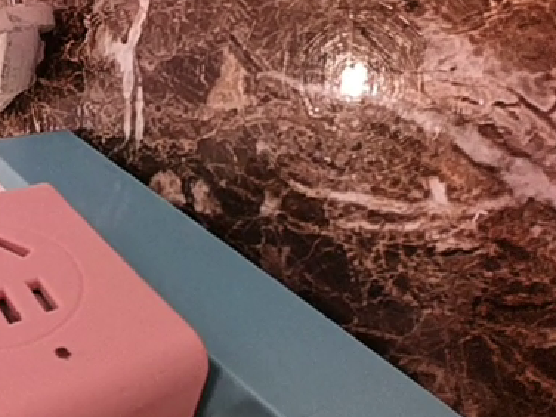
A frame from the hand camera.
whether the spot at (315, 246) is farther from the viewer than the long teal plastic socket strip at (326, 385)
Yes.
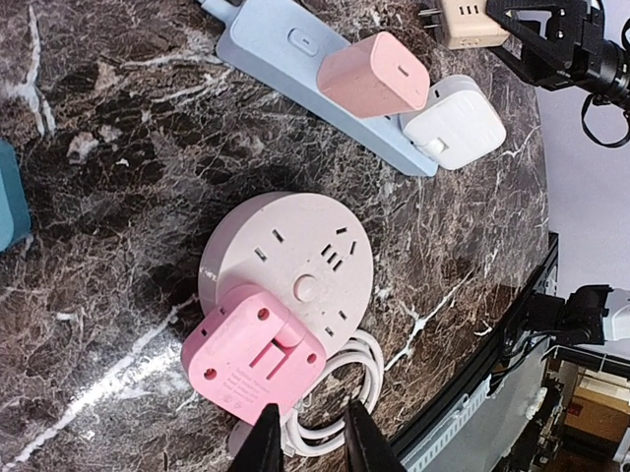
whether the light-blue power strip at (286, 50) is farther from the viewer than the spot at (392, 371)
No.
